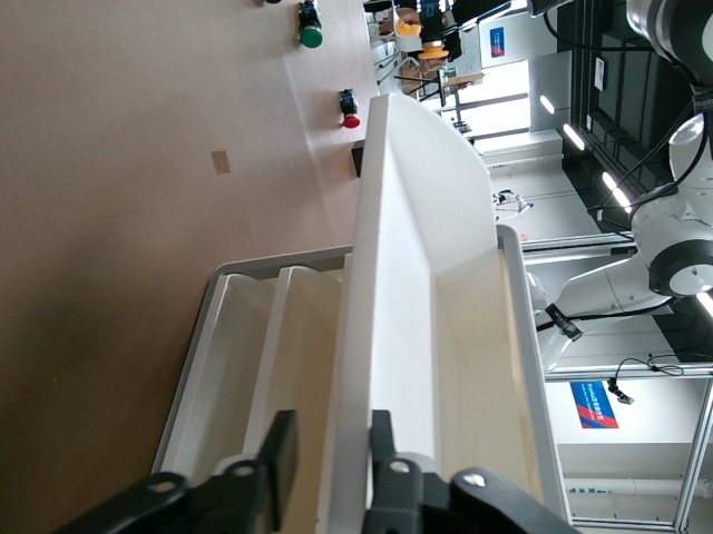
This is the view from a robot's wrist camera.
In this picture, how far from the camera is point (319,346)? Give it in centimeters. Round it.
41 centimeters
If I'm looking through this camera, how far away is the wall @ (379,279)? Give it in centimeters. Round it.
18 centimeters
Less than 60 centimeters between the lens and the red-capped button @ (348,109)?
No
